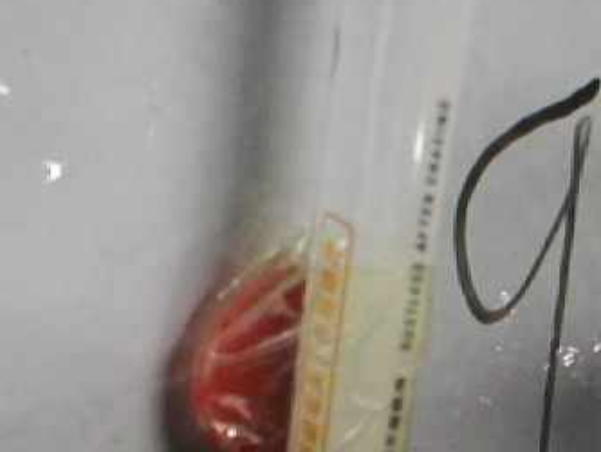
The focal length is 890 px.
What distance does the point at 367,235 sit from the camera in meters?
0.10

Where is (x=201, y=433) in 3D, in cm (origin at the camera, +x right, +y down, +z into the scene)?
(-1.4, 3.0, 12.6)

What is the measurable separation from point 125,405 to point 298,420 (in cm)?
2.6

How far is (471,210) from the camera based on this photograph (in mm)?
158

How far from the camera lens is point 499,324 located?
17.0 cm

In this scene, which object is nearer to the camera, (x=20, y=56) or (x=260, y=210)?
(x=20, y=56)

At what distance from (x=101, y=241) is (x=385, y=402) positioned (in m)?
0.04

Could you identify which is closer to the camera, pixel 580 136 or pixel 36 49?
pixel 36 49

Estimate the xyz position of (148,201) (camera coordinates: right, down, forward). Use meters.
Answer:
(-0.020, -0.003, 0.117)

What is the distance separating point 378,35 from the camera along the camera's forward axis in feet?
0.32

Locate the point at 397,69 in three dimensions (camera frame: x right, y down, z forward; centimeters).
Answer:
(1.1, -1.7, 9.8)

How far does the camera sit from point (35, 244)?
11.0cm

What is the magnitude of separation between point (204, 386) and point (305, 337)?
0.02 meters

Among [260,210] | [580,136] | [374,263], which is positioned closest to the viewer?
[374,263]

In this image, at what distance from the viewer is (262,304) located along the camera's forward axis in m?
0.12

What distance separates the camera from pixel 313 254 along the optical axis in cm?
10.7

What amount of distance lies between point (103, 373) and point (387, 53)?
5.6 cm

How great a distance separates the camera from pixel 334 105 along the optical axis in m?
0.10

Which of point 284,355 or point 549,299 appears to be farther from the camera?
point 549,299

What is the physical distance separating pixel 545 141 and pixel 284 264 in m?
0.07

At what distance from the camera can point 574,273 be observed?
0.18 meters

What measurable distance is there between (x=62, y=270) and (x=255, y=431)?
0.03 meters

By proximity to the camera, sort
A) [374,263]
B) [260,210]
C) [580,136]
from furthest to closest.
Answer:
[580,136] > [260,210] > [374,263]
